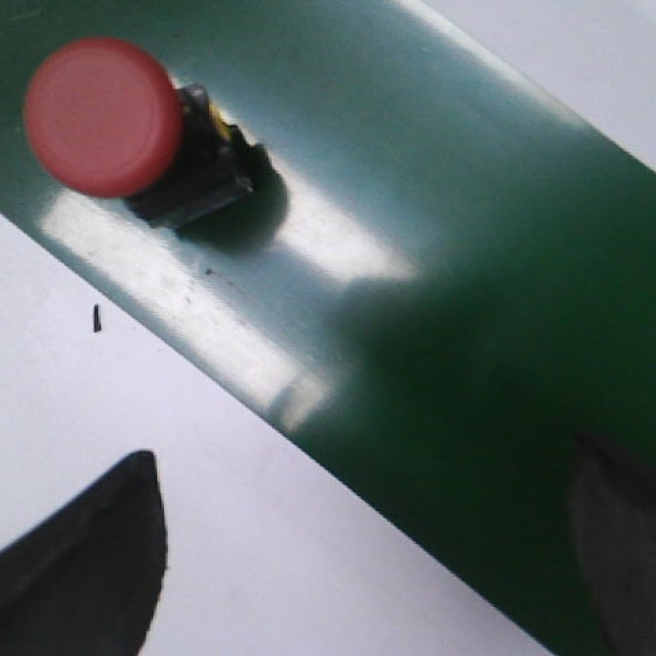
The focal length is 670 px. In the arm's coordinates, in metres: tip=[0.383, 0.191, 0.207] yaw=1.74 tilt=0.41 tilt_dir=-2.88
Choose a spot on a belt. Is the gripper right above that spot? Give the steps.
Belt: pixel (502, 342)
Spot straight below the gripper: (389, 421)
Error right in the image ~ 0.039 m
Error up in the image ~ 0.026 m
Image right, in the arm's axes = (cos(yaw), sin(yaw)) = (cos(1.74), sin(1.74)) = (-0.168, 0.986)
Image up, in the arm's axes = (-sin(yaw), cos(yaw)) = (-0.986, -0.168)
Move = error right * image right + error up * image up = 0.039 * (-0.168, 0.986) + 0.026 * (-0.986, -0.168) = (-0.032, 0.034) m
Goal = tip + move = (0.383, 0.191) + (-0.032, 0.034) = (0.351, 0.225) m
Length of the move = sqrt((-0.032)**2 + 0.034**2) = 0.047 m
Lined up (within 0.02 m)? 0.047 >= 0.02, so no
